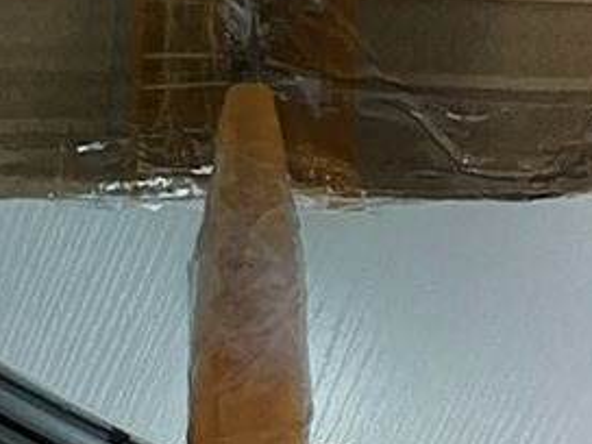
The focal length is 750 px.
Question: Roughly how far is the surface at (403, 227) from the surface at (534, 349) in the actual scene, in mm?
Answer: Roughly 65 millimeters.

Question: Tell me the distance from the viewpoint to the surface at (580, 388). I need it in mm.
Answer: Roughly 255 millimeters.

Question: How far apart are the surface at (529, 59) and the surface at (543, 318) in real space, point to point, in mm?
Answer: Roughly 114 millimeters.

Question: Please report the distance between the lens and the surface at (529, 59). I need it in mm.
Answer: Roughly 170 millimeters.

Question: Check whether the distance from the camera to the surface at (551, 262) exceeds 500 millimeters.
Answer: No.

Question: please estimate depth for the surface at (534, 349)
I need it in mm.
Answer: Roughly 254 millimeters.

